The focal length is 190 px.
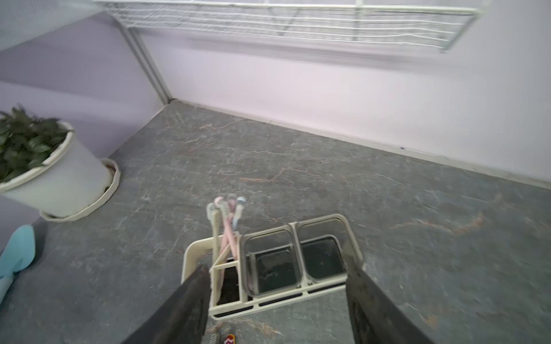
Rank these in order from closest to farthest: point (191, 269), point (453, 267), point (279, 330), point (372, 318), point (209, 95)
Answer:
point (372, 318), point (191, 269), point (279, 330), point (453, 267), point (209, 95)

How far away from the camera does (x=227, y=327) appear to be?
298mm

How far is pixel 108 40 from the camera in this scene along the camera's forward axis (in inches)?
21.17

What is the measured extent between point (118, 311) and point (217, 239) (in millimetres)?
250

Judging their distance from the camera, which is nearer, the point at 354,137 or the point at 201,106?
the point at 354,137

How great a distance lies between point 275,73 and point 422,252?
460 millimetres

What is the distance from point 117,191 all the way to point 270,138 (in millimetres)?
403

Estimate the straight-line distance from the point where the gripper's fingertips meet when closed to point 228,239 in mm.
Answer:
169

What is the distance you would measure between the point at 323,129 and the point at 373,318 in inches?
19.30

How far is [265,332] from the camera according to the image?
29.1 centimetres

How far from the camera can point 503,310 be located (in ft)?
0.931

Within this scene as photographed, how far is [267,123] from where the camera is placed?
579mm

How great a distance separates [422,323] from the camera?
0.926 ft

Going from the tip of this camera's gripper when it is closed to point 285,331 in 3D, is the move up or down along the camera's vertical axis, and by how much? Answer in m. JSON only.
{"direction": "down", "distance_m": 0.180}

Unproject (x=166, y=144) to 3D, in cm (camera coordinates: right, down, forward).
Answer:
(-32.1, -6.1, 56.0)

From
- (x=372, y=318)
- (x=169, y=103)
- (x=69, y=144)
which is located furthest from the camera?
(x=169, y=103)

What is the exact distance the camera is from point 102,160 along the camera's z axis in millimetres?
517

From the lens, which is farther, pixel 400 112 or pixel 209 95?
pixel 209 95

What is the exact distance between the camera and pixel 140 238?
0.396m

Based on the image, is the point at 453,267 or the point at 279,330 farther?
the point at 453,267

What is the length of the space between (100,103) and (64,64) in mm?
104

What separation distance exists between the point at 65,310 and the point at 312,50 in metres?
0.638

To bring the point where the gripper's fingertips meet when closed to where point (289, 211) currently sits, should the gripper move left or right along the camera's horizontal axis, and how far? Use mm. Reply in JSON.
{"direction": "right", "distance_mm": 25}

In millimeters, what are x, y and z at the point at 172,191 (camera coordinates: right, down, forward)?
(-249, 54, 460)

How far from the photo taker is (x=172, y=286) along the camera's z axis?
33.9 centimetres

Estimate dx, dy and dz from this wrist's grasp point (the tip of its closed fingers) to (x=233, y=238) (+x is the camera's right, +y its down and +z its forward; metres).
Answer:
(-0.057, 0.036, 0.155)

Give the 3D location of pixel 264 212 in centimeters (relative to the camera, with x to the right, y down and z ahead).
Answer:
(-2.6, 8.9, 40.7)
